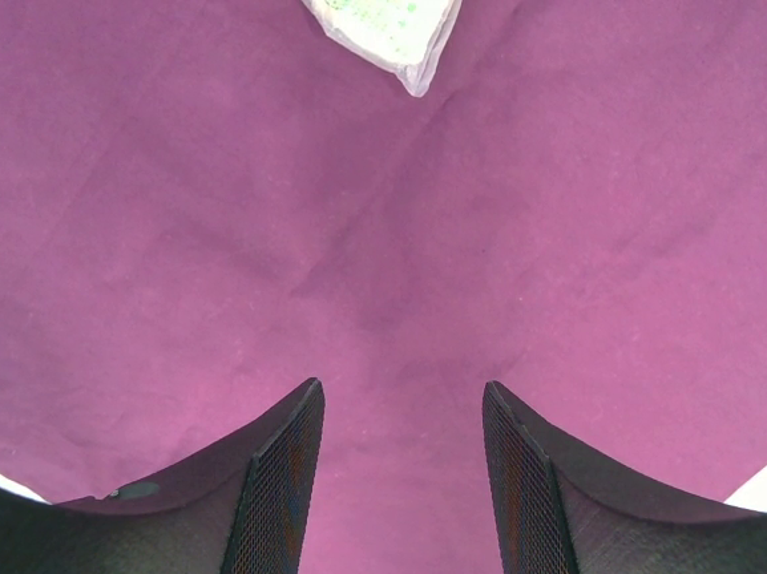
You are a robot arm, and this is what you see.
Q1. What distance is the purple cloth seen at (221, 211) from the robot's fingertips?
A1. About 16.2 cm.

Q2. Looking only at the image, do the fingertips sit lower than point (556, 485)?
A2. No.

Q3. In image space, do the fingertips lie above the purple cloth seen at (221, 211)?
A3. No.

